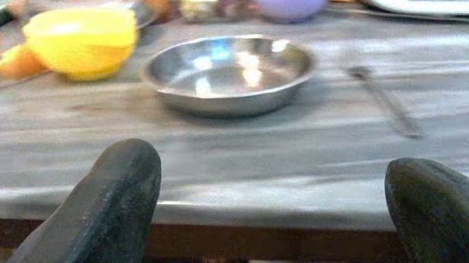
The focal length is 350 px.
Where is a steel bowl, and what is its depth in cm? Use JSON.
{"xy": [227, 72], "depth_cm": 37.3}
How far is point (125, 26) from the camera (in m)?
0.380
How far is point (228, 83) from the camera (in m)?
0.359
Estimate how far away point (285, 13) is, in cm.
54.0
